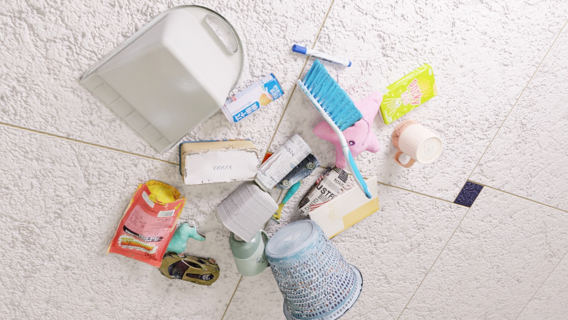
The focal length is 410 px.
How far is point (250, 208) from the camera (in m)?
0.923
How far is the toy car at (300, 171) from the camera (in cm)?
98.6
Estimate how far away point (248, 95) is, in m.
0.837
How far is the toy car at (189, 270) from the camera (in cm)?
102.4
